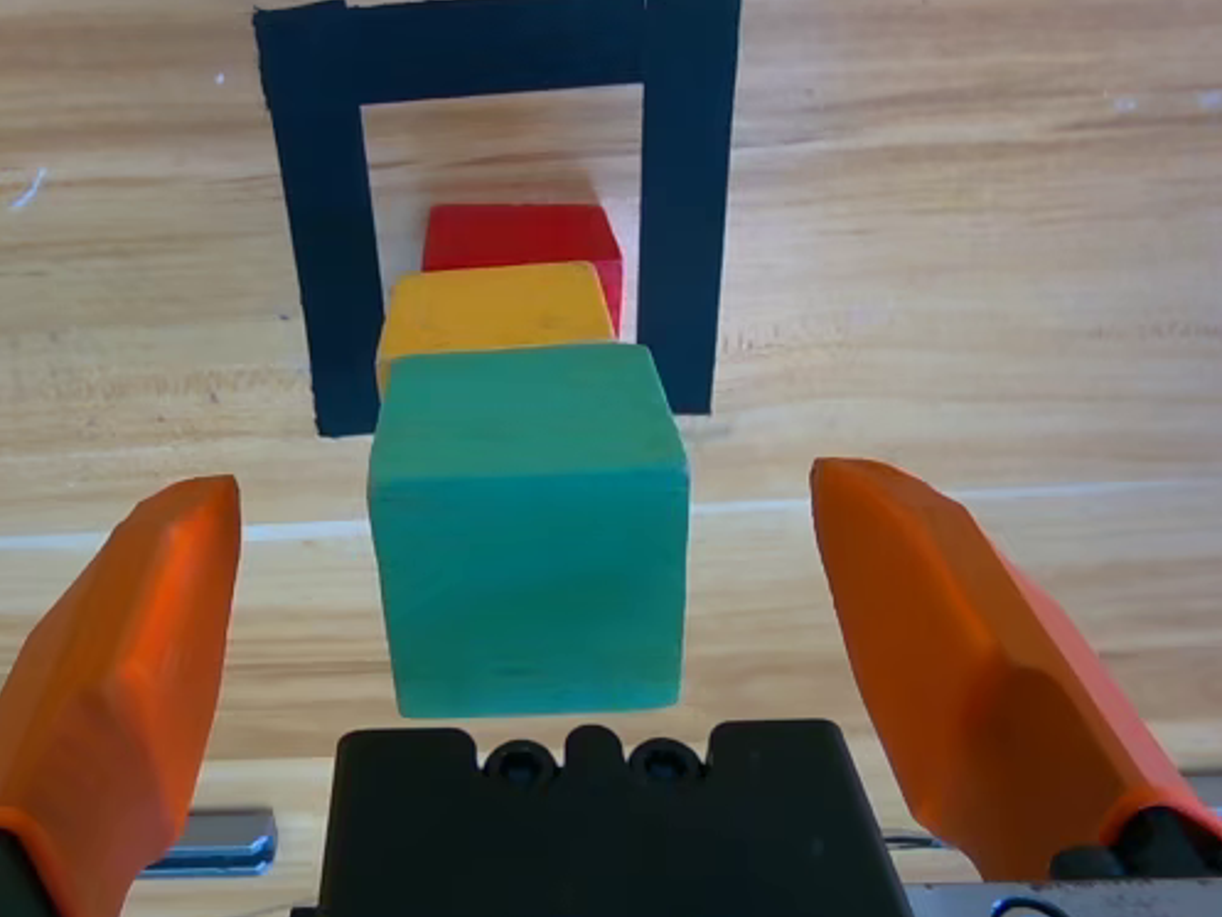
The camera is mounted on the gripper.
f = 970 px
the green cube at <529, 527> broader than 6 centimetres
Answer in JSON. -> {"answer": false}
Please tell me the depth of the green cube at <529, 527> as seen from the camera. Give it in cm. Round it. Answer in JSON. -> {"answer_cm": 12}
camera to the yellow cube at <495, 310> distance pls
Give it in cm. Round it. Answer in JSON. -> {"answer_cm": 17}
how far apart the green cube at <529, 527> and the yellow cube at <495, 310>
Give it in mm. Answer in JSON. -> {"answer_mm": 61}
